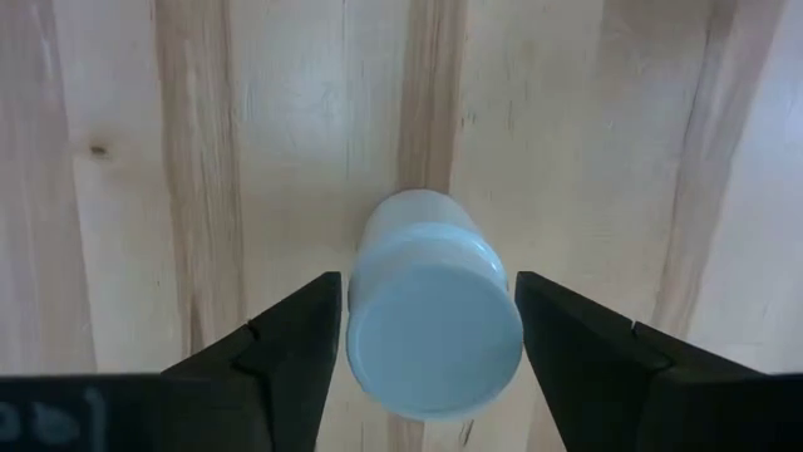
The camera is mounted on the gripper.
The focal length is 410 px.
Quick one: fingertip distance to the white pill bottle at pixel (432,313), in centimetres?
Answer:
2.8
